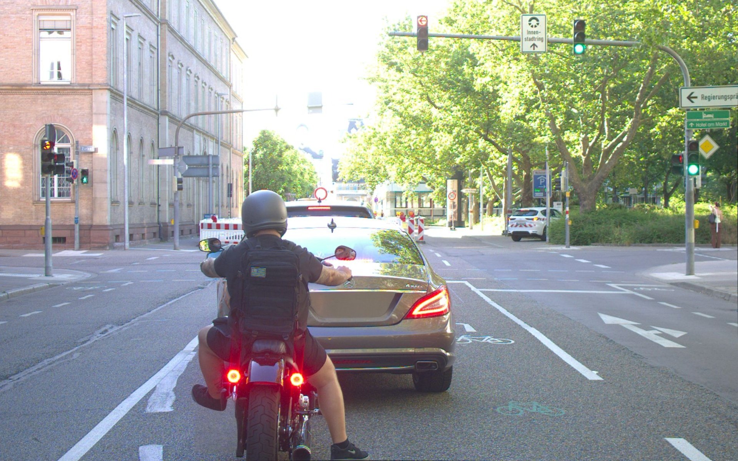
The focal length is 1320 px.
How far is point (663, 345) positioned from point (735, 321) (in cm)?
409

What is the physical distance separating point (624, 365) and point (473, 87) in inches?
2256

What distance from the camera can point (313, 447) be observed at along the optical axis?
295 inches

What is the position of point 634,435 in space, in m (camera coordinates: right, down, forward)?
(1.83, 1.42, 8.99)

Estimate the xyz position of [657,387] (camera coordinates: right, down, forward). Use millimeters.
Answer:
(2518, 1392, 11413)

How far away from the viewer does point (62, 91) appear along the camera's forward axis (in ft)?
158

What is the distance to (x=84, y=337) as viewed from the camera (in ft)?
52.7

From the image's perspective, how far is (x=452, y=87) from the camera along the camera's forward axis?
7677 cm

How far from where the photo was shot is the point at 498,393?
10873mm

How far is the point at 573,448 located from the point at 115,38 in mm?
41908

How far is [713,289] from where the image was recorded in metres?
25.6

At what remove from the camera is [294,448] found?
24.5ft

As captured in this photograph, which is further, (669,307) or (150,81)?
(150,81)

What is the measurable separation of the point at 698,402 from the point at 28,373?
20.6ft

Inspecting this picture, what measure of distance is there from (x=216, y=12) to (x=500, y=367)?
65720 millimetres

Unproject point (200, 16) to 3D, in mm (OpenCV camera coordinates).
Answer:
(-8788, -11020, 69766)

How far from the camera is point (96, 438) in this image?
28.8 feet

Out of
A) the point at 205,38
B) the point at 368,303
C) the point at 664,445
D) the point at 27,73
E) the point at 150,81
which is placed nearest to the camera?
the point at 664,445

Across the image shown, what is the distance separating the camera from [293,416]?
22.7 feet

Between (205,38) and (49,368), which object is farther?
(205,38)

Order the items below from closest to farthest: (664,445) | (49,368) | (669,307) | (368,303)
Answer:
(664,445) < (368,303) < (49,368) < (669,307)

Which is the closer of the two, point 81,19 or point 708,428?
point 708,428

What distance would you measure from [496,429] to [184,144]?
55.0 meters
